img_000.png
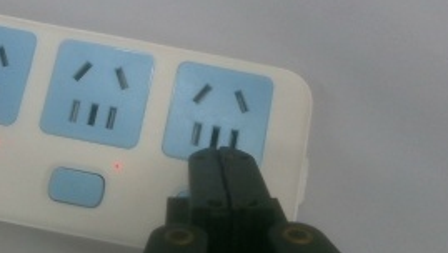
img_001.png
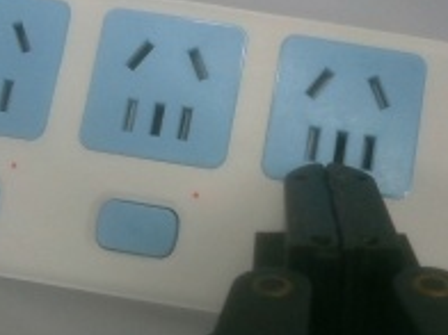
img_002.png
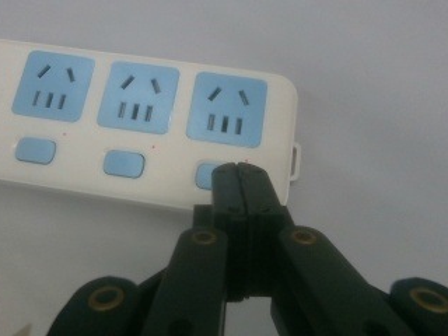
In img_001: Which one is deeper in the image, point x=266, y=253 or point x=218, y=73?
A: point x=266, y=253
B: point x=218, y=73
B
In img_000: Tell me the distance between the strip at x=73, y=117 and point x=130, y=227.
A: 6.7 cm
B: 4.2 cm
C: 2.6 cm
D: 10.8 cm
B
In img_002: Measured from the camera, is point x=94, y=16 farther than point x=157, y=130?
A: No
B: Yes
B
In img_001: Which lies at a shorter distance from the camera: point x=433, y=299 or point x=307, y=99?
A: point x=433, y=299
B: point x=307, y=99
A
